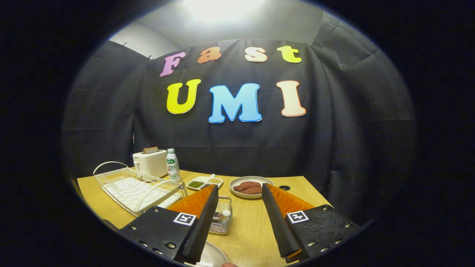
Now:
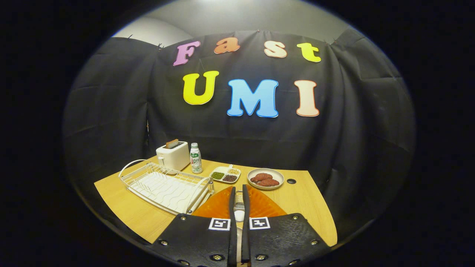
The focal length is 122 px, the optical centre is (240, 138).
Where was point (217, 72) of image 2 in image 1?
[199, 80]
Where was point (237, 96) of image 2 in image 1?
[218, 102]
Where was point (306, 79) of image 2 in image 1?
[288, 79]
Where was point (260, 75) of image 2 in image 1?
[241, 79]
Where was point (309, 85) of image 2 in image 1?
[292, 84]
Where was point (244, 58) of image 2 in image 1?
[226, 65]
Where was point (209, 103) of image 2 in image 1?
[191, 111]
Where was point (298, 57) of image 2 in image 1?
[279, 60]
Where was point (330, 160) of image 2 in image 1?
[328, 162]
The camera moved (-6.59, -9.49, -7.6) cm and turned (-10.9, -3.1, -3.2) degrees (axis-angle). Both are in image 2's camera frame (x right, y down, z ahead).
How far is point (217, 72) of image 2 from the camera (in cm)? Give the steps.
Match in image 1: (199, 80)
Lens distortion: too large to triangulate
Depth by eye: about 76.2 cm
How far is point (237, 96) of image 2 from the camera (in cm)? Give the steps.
Match in image 1: (218, 102)
Lens distortion: too large to triangulate
Depth by eye: about 78.2 cm
